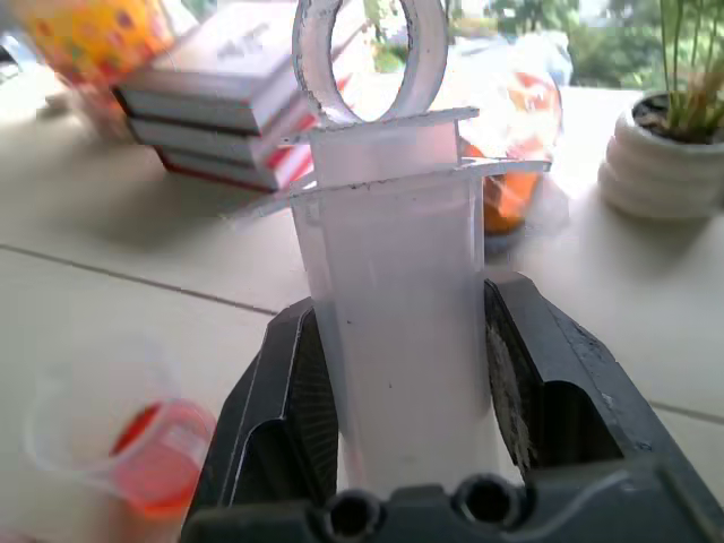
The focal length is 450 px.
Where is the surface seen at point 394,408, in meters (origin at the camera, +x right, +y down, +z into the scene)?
(0.007, 0.026, 0.087)

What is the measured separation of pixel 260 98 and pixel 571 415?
0.38 metres

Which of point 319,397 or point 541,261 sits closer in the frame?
point 319,397

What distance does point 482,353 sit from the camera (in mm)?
86

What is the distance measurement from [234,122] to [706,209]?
1.253ft

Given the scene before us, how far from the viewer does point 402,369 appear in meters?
0.08

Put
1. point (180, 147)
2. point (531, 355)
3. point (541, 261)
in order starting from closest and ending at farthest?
point (531, 355), point (541, 261), point (180, 147)

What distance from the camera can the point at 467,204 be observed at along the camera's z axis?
7.7 centimetres

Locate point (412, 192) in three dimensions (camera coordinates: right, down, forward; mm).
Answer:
(9, -13, 74)

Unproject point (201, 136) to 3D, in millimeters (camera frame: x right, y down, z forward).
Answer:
(-143, -126, 414)

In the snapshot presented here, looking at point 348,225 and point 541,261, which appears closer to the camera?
point 348,225

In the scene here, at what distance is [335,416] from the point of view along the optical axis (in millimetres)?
90

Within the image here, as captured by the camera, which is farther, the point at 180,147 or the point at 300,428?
the point at 180,147

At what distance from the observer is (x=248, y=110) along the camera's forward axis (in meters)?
0.37

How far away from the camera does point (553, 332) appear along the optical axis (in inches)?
2.67

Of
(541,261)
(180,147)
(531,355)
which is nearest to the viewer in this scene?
(531,355)

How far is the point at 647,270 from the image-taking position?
0.31 meters

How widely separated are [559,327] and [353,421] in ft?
0.14

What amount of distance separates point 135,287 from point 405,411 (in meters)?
0.34

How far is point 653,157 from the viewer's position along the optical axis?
0.32m

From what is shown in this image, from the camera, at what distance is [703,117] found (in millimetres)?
315

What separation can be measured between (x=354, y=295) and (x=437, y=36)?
0.04 m

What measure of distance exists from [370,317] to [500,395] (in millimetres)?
27
